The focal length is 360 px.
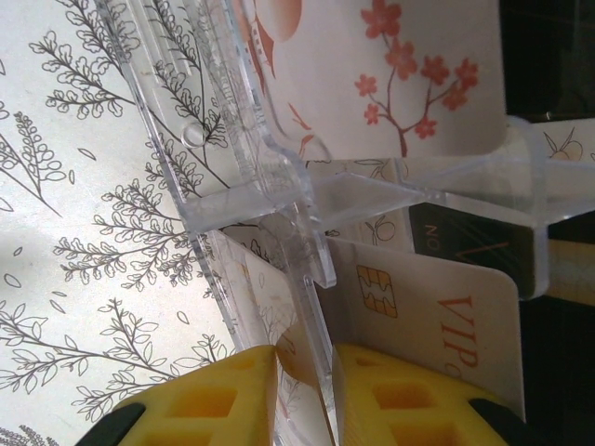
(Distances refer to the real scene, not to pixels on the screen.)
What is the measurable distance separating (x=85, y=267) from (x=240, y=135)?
0.06m

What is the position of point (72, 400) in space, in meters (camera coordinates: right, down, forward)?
(-0.077, 0.060, 0.121)

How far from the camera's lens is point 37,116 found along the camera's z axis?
0.10 meters

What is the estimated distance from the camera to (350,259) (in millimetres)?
74

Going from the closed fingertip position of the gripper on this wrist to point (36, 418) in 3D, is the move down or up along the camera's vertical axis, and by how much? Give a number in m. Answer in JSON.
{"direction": "down", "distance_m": 0.030}

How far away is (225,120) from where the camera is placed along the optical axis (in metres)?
0.10

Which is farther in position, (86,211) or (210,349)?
(210,349)

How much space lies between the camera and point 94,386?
0.397ft

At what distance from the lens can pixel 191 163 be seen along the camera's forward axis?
0.11 metres

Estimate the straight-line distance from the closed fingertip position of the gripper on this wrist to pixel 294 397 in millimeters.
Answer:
10

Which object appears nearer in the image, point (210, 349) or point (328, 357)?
point (328, 357)

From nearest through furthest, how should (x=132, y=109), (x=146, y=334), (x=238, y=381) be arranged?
1. (x=238, y=381)
2. (x=132, y=109)
3. (x=146, y=334)

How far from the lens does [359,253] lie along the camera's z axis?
0.07 meters

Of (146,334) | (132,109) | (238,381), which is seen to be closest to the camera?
(238,381)

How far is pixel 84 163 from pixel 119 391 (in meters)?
0.08

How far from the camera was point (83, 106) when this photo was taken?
0.10 m

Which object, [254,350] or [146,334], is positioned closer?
[254,350]

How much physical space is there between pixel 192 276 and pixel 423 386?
0.08 meters

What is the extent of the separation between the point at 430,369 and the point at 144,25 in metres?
0.11

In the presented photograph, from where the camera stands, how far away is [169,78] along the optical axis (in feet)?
0.32

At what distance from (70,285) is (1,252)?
20 millimetres

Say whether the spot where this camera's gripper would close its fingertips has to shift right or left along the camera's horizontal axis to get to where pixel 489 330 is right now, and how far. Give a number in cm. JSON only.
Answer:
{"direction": "right", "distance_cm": 2.8}

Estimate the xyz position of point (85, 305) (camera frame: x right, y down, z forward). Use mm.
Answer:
(-67, 26, 112)

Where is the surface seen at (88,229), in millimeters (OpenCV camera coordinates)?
(-62, 2, 106)

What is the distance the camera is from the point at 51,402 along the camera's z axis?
12.0cm

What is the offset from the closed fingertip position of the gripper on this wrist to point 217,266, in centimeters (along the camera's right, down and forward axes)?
(-2.8, -2.2, 2.4)
